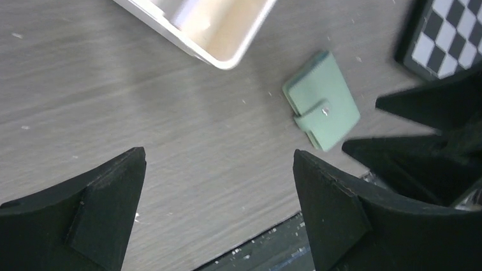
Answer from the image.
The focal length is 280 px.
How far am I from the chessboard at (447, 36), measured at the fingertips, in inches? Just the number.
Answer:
17.2
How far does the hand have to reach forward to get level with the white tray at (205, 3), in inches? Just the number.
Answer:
6.9
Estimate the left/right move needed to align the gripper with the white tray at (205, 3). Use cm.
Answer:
1.3 to the left
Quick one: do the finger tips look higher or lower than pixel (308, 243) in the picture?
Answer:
higher
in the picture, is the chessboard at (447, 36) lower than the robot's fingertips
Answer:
no
